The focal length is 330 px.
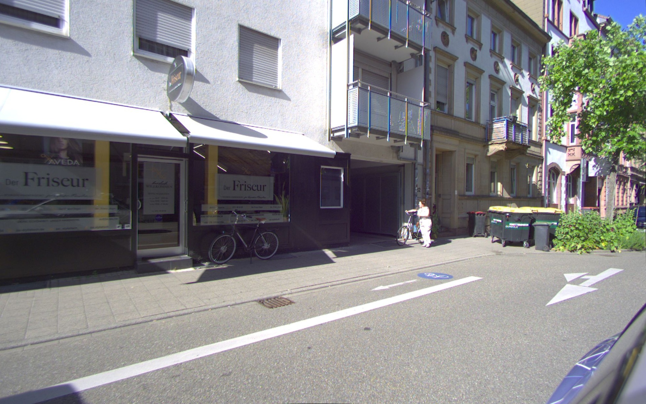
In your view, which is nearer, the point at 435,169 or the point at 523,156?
the point at 435,169

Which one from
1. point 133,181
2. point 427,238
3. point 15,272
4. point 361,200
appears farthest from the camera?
point 361,200

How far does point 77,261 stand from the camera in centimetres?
613

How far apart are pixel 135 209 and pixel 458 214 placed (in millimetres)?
12072

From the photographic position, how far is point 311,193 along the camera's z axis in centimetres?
942

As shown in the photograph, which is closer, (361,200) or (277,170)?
(277,170)

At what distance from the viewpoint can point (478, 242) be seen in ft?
39.5

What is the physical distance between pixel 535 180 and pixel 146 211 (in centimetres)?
2068

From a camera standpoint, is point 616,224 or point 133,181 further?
point 616,224

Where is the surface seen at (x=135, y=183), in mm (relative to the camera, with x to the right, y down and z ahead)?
(-3687, -279, 6736)

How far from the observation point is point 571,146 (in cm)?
2272

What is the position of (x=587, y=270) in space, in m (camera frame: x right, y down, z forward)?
(6.13, 1.59, 7.63)

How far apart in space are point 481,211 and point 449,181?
1.75m

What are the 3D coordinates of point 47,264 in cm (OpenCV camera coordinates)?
(-476, 112, 586)

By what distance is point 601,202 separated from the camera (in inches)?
1081

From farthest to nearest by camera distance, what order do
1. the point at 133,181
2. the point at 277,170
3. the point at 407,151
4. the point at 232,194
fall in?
1. the point at 407,151
2. the point at 277,170
3. the point at 232,194
4. the point at 133,181

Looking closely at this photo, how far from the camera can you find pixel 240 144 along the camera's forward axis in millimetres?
6515

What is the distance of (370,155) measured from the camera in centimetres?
1096

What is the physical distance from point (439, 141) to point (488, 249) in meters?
4.49

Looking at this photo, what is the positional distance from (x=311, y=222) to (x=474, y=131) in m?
9.76

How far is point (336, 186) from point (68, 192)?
660cm

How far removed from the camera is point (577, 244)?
10.9m

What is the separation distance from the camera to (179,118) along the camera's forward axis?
6.73 m
